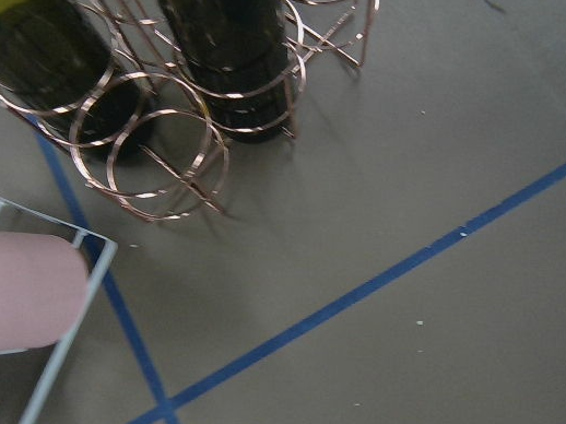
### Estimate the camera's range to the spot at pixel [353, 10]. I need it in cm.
Looks like 45.9 cm.

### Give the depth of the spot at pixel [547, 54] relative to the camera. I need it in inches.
Somewhere near 17.2 in.

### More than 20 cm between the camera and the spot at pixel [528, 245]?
yes

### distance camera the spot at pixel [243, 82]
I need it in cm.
The camera is 35.2 cm from the spot at pixel [243, 82].

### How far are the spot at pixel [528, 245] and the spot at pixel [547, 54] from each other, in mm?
My estimate is 173 mm.

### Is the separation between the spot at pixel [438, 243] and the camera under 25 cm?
no

